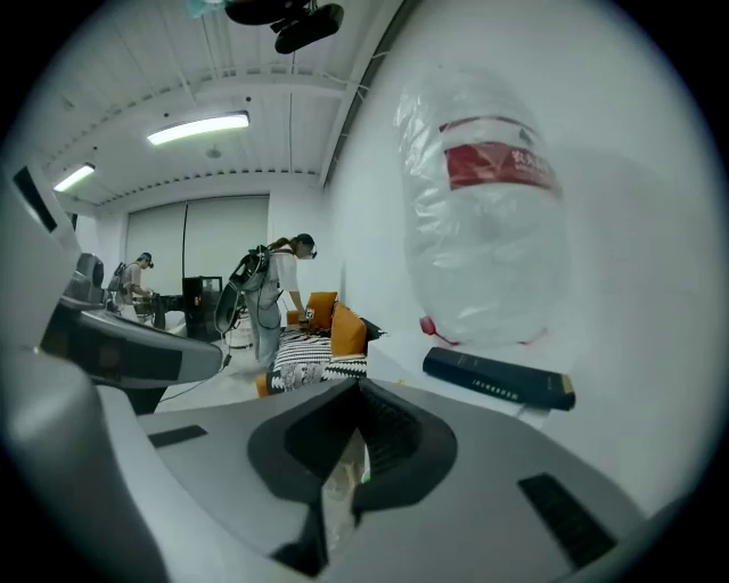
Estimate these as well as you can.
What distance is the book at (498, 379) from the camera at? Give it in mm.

126

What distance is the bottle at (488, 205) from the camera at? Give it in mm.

147

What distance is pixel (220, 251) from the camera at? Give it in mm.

2467

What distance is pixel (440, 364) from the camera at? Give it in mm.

175

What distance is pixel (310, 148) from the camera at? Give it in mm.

2012

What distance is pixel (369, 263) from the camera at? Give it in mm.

1203

